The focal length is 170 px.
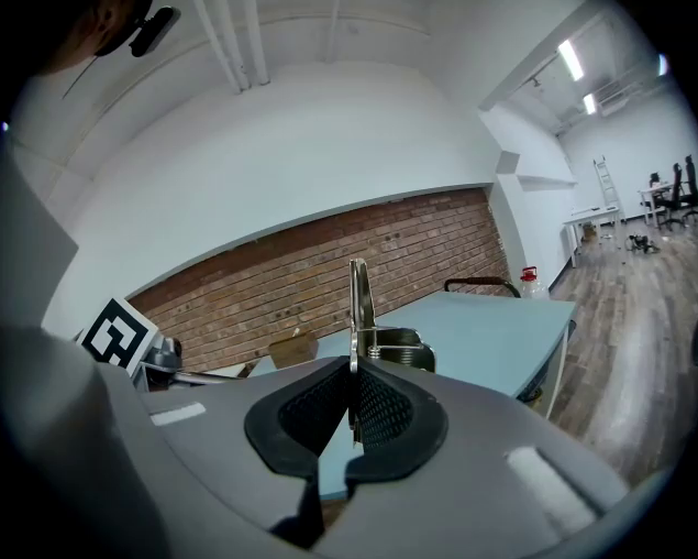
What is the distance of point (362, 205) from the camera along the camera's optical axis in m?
0.88

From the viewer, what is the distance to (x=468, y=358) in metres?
0.35

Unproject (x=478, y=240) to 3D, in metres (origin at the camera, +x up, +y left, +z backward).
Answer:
(0.308, -1.039, -1.106)

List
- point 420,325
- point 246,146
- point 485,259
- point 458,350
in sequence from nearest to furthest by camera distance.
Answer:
point 458,350
point 420,325
point 246,146
point 485,259

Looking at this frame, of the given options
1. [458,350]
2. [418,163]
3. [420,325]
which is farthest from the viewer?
[418,163]

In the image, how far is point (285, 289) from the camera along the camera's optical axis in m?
0.90

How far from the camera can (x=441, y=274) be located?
3.405 ft

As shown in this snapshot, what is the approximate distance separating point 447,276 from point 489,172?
102.5 centimetres

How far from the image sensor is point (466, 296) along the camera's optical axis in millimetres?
741

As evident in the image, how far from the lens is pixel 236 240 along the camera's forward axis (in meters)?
0.74

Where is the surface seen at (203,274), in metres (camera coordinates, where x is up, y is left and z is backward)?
(0.025, 0.876, -0.813)

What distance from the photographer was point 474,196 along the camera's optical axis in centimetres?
111.0

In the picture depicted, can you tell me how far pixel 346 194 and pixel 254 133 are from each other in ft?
2.38

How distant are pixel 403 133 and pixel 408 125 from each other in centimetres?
11.2

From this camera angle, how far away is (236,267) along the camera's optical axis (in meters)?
0.85

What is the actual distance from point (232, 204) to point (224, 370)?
3.122 ft

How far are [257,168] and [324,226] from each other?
50.5 cm

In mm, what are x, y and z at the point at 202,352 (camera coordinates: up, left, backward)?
(-469, 925, -802)

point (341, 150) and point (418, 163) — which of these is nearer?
point (341, 150)

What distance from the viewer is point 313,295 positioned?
92.0 centimetres

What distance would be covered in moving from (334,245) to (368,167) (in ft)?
1.63

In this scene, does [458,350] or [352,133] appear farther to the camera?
[352,133]

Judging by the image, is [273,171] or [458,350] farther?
[273,171]
